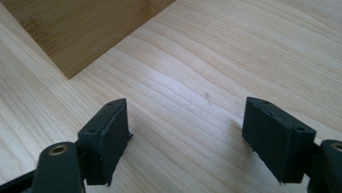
Looking through the camera, the spot at <115, 124> is about 0.07 m away.
From the viewpoint of this photo, the box wall at <81, 28> is 0.11 m away.
Looking through the camera, the spot at <244, 53> is about 0.14 m away.
The distance from the camera to the spot at <158, 59> is 0.13 m.
From the viewpoint of this photo, the spot at <296, 107> is 0.11 m away.
The distance between the lens and the spot at <271, 84> is 0.12 m.
